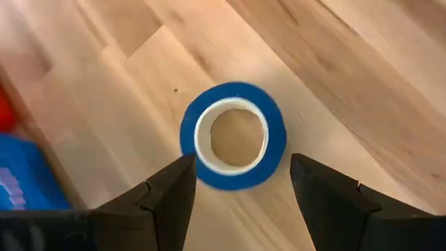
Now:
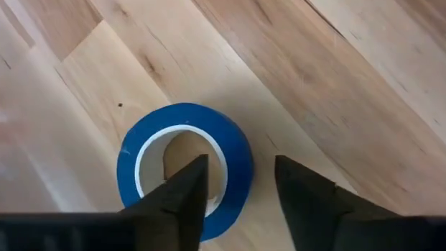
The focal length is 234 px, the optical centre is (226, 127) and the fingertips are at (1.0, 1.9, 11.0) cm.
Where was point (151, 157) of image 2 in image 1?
[205, 127]
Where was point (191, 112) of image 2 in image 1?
[239, 88]
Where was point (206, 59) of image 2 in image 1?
[245, 52]
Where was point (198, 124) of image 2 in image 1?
[246, 96]
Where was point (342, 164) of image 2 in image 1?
[357, 132]
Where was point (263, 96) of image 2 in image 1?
[291, 80]
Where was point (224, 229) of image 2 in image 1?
[259, 181]
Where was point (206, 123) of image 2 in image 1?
[251, 96]
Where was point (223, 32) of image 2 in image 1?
[259, 31]
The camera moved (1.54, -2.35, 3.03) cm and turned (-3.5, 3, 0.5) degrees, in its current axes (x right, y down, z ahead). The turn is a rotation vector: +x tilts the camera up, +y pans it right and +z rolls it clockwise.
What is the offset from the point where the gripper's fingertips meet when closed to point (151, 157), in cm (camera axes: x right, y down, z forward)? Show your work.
Match in image 1: (205, 127)
Lens distortion: small
Corrected for the turn = (205, 127) rotated by (3.5, -3, -0.5) degrees = (192, 113)
Shift in y = 113 - 157 = -44 px
Pixels from centre = 113 - 127 = -14 px
Depth = (focal length * move down - pixels from centre * move ahead) / shift = (234 * (-2.35) - (-14) * 3.03) / (-44) = (-549.9 - (-42.42)) / (-44) = -507.48 / (-44) = 11.5 cm
Right of the camera = (x - centre x) * depth / focal length = (151 - 226) * 11.5 / 234 = -3.7 cm
Down from the camera = (y - centre y) * depth / focal length = (157 - 127) * 11.5 / 234 = 1.5 cm
From the fingertips = (right, down, depth) - fingertips = (-3.7, 1.5, 11.5) - (1.0, 1.9, 11.0) = (-4.7, -0.4, 0.5) cm
Is that point where the fingertips would close? maybe
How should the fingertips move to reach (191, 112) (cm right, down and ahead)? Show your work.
Match in image 1: (239, 88)
Lens distortion: small
Corrected for the turn = (239, 88) rotated by (3.5, -3, -0.5) degrees = (226, 73)
Shift in y = 73 - 112 = -39 px
Pixels from centre = 73 - 127 = -54 px
Depth = (focal length * move down - pixels from centre * move ahead) / shift = (234 * (-2.35) - (-54) * 3.03) / (-39) = (-549.9 - (-163.62)) / (-39) = -386.28 / (-39) = 9.9 cm
Right of the camera = (x - centre x) * depth / focal length = (191 - 226) * 9.9 / 234 = -1.5 cm
Down from the camera = (y - centre y) * depth / focal length = (112 - 127) * 9.9 / 234 = -0.6 cm
From the fingertips = (right, down, depth) - fingertips = (-1.5, -0.6, 9.9) - (1.0, 1.9, 11.0) = (-2.5, -2.5, -1.1) cm
Is that point where the fingertips would close? no
